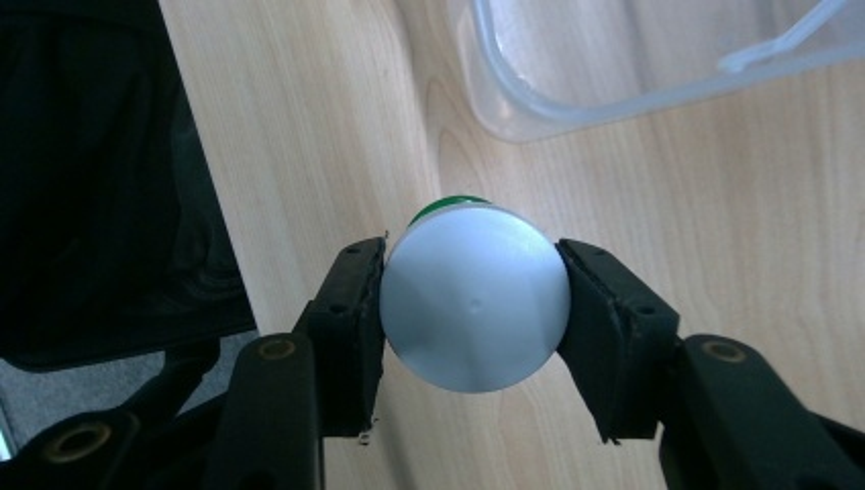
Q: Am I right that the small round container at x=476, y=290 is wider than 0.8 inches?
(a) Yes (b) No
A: a
